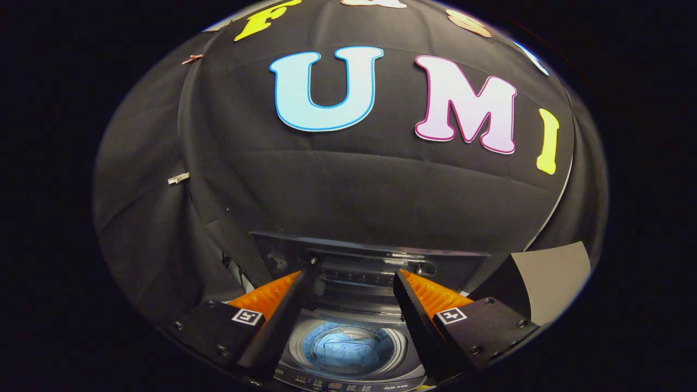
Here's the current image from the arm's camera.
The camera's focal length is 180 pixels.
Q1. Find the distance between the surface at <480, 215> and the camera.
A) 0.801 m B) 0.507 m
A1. B

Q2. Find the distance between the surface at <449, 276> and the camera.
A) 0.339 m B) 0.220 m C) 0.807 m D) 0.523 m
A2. B

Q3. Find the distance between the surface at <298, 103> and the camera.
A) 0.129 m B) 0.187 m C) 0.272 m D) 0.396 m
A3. D

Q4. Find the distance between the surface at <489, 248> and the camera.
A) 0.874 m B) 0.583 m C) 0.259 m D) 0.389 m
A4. B

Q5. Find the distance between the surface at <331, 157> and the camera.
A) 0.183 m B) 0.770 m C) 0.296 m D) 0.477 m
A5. D

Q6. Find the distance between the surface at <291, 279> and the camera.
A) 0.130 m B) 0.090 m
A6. A

